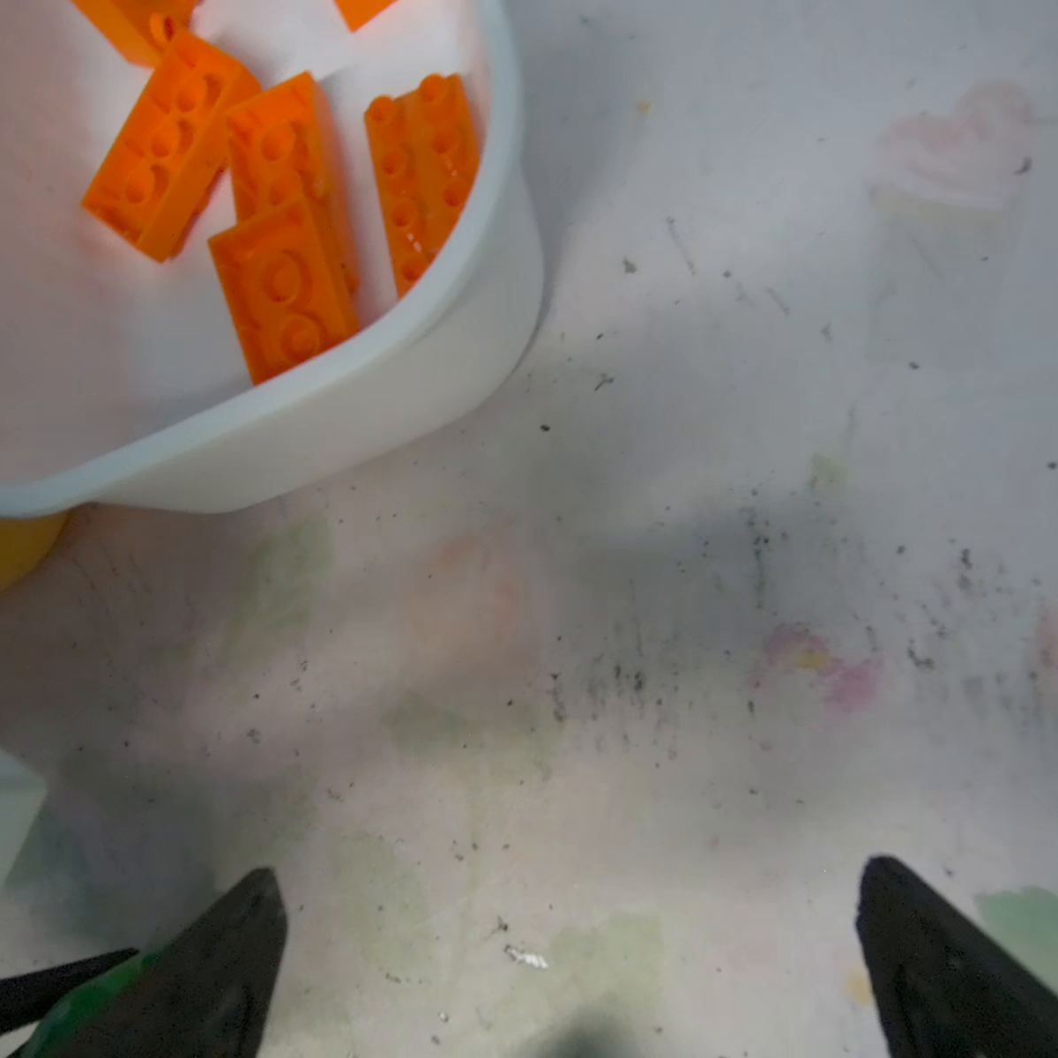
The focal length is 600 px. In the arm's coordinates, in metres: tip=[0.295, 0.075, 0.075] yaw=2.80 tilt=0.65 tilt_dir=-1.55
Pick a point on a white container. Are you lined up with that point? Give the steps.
White container: pixel (54, 365)
Going straight down, the gripper lands at: (622, 791)
Error right in the image: about -0.162 m
Error up in the image: about 0.111 m
Image right, in the arm's axes = (cos(yaw), sin(yaw)) = (cos(2.80), sin(2.80)) = (-0.942, 0.335)
Image up, in the arm's axes = (-sin(yaw), cos(yaw)) = (-0.335, -0.942)
Move = error right * image right + error up * image up = -0.162 * (-0.942, 0.335) + 0.111 * (-0.335, -0.942) = (0.115, -0.159) m
New position = tip + move = (0.295, 0.075) + (0.115, -0.159) = (0.410, -0.084) m
Distance to move = sqrt(0.115^2 + (-0.159)^2) = 0.196 m
Lined up (within 0.02 m)? 0.196 >= 0.02, so no
